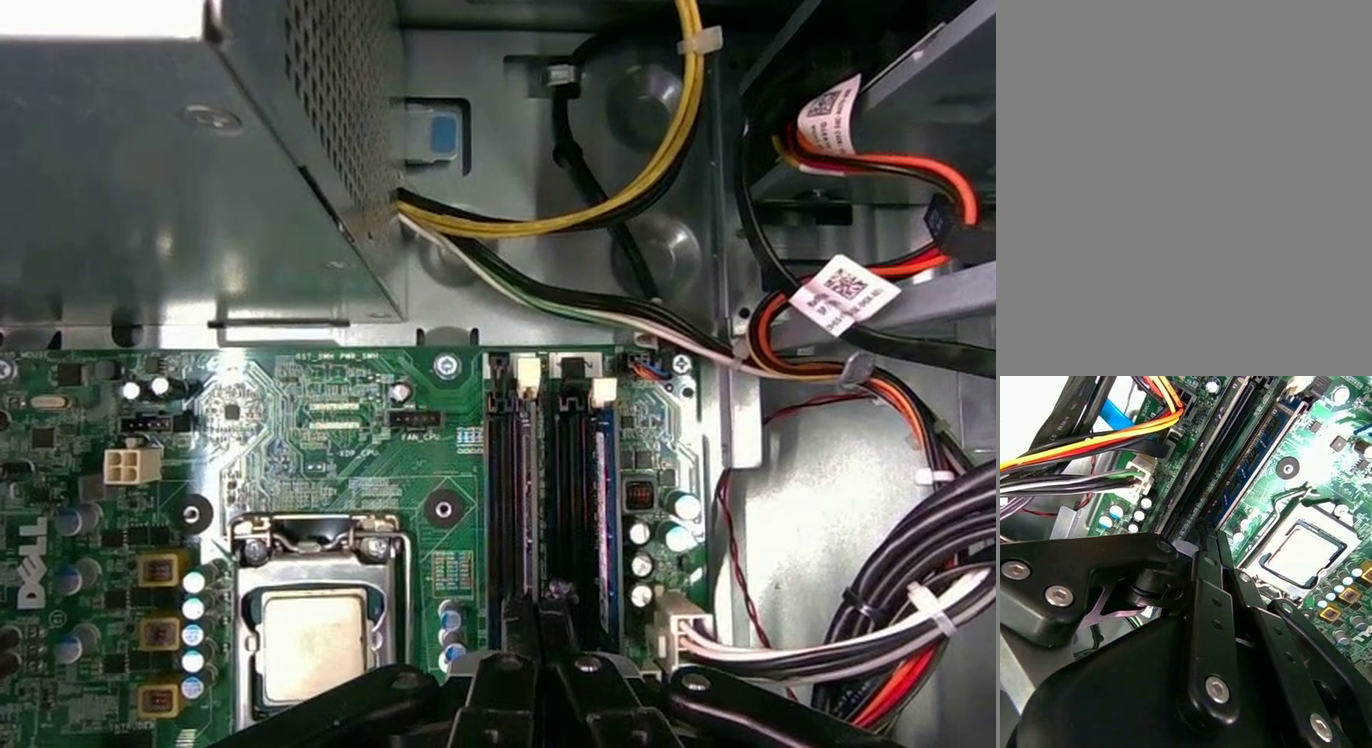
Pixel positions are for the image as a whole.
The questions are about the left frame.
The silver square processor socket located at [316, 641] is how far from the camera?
17.7 cm.
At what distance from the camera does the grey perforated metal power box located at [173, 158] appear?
7.0 cm.
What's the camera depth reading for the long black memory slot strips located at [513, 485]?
18.4 cm.
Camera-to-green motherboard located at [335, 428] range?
18.6 cm.
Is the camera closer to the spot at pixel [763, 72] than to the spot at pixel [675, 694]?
No.
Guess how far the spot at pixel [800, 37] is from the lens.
16.5 cm.
